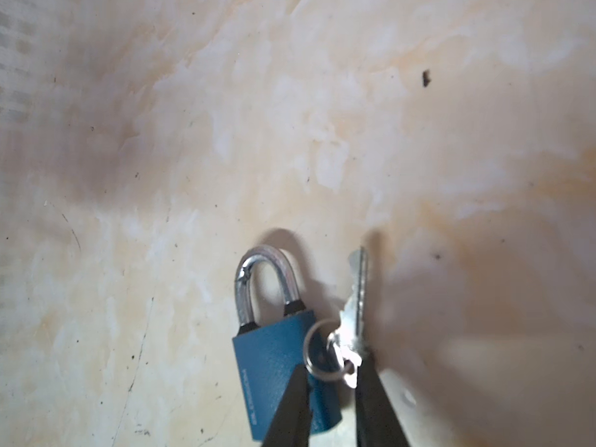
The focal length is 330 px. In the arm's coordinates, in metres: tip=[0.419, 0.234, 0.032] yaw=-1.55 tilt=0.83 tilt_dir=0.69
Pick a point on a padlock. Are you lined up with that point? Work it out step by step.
Padlock: pixel (268, 347)
Spot straight below the gripper: (357, 365)
Gap right in the picture ~ -0.027 m
Gap up in the picture ~ 0.005 m
Picture right, in the arm's axes = (cos(yaw), sin(yaw)) = (cos(-1.55), sin(-1.55)) = (0.021, -1.000)
Picture up, in the arm's axes = (-sin(yaw), cos(yaw)) = (1.000, 0.021)
Move = gap right * picture right + gap up * picture up = -0.027 * (0.021, -1.000) + 0.005 * (1.000, 0.021) = (0.004, 0.027) m
Goal = tip + move = (0.419, 0.234) + (0.004, 0.027) = (0.423, 0.261) m
Length of the move = sqrt(0.004**2 + 0.027**2) = 0.027 m
Lined up (within 0.02 m)? 0.027 >= 0.02, so no
